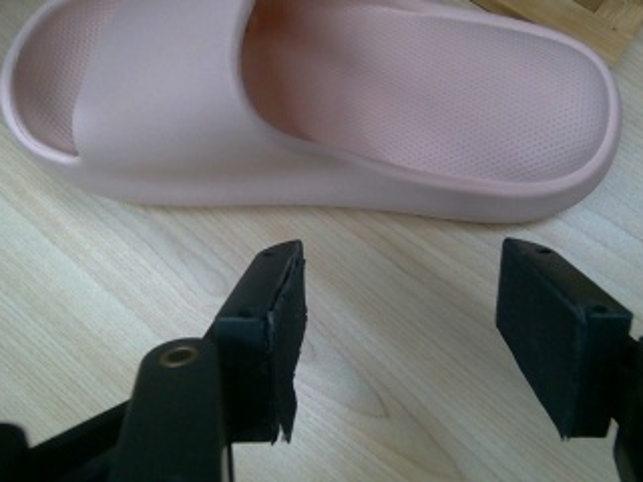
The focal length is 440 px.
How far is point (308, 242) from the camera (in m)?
0.202
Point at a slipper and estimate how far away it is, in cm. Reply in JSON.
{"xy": [422, 107], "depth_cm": 18.1}
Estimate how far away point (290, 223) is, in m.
0.203
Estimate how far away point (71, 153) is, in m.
0.176
